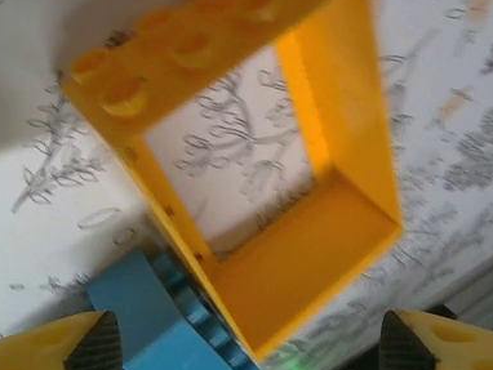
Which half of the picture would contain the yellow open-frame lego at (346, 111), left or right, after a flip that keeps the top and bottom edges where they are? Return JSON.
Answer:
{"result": "left"}
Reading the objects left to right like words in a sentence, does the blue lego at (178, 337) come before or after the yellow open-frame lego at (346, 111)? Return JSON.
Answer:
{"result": "before"}
